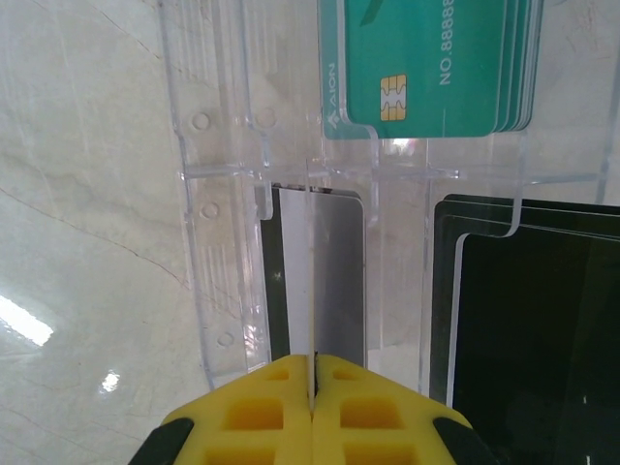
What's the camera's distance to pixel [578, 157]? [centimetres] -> 20.4cm
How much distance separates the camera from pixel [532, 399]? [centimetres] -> 10.2cm
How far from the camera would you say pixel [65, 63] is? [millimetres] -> 138mm
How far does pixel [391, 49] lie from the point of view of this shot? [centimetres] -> 9.6cm
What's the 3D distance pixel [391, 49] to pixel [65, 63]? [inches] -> 4.7in
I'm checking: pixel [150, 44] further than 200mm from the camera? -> nope
